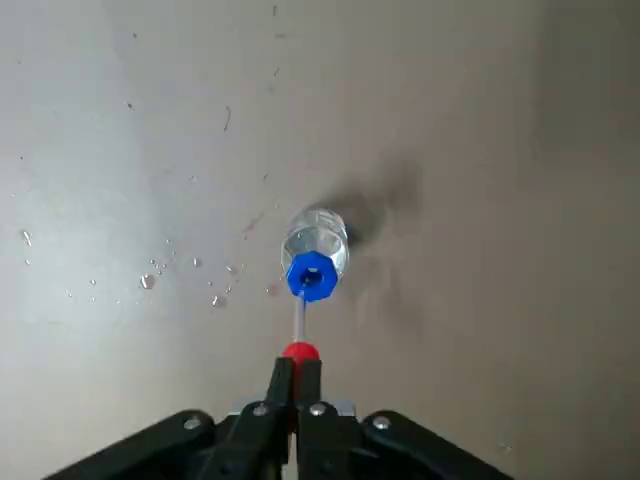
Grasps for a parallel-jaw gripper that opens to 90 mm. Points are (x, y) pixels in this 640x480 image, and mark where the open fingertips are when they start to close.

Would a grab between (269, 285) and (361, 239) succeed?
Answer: Yes

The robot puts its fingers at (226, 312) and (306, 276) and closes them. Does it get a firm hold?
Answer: No

